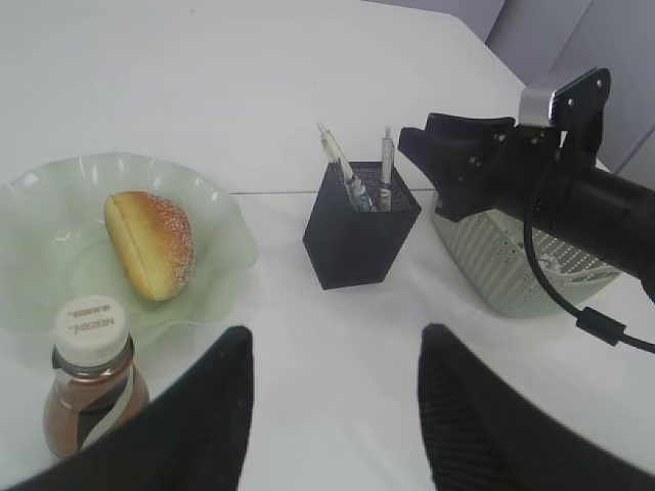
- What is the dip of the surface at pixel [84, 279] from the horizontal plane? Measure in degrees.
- 2°
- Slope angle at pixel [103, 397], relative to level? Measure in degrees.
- 88°
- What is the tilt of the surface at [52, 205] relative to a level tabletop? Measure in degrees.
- 57°
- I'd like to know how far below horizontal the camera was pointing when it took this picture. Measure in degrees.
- 44°
